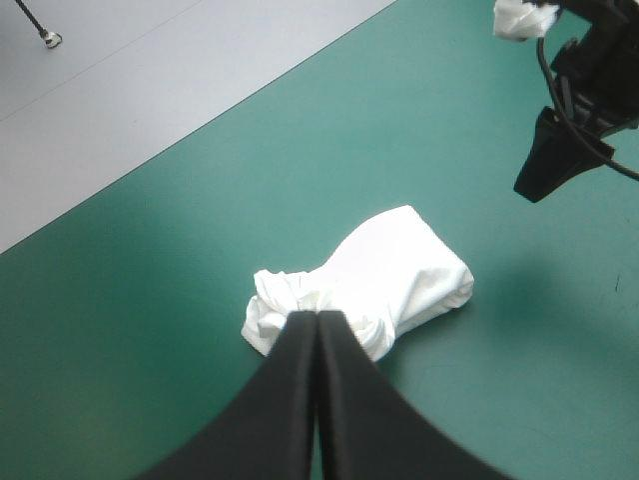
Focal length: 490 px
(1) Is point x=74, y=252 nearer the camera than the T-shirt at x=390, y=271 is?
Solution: No
